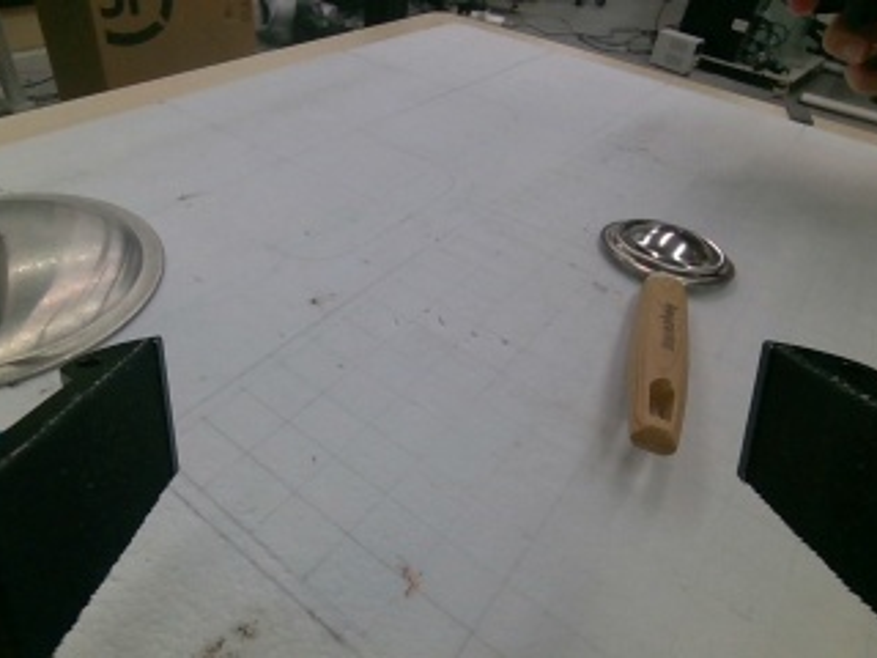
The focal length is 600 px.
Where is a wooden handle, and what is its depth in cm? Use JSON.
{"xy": [656, 368], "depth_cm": 22.9}
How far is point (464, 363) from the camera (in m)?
0.259
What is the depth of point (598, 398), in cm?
25.1
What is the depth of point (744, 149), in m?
0.480
